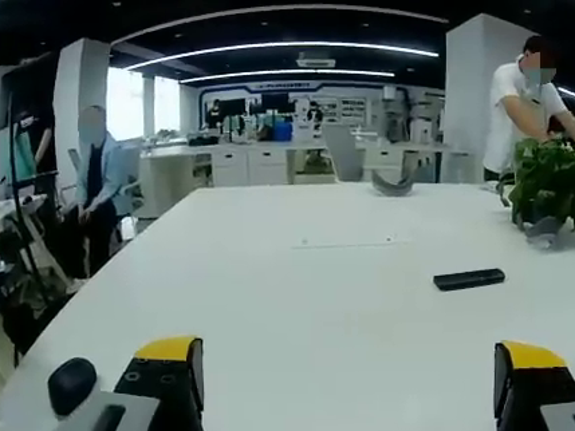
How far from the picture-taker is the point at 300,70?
4.987 metres

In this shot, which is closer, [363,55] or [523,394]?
[523,394]

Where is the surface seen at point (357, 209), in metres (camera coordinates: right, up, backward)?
(0.219, 0.018, -0.874)

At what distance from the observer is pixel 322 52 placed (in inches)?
185.97

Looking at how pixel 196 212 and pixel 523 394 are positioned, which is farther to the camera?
pixel 196 212

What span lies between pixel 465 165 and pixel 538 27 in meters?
1.997

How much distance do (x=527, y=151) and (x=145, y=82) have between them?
19.024ft

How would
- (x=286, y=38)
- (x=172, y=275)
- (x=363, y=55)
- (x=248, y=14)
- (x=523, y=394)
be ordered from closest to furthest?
1. (x=523, y=394)
2. (x=172, y=275)
3. (x=248, y=14)
4. (x=286, y=38)
5. (x=363, y=55)

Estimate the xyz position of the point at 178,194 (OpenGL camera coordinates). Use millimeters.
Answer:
(-1302, 228, -3192)

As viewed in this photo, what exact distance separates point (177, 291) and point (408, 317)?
401 millimetres

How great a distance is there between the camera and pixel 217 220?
846 mm

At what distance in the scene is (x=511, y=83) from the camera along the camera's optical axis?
0.969m

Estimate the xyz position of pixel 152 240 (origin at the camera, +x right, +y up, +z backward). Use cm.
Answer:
(-37.9, -7.0, -72.0)

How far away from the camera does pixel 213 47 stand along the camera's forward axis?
408.4cm

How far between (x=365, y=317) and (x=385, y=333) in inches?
1.76

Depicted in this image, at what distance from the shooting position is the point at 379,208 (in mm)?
873

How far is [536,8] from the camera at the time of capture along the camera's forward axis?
1379 mm

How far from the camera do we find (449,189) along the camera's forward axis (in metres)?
1.059

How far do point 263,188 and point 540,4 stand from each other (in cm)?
309.6

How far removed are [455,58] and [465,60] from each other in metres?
0.270

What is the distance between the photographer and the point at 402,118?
312.9cm

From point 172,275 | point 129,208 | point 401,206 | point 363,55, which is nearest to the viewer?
point 172,275
